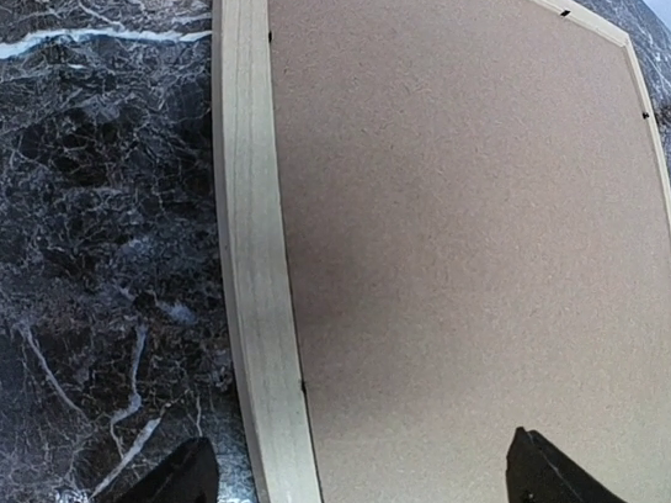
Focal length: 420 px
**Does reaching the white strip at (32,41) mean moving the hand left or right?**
left

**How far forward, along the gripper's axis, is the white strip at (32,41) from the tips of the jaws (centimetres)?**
8.0

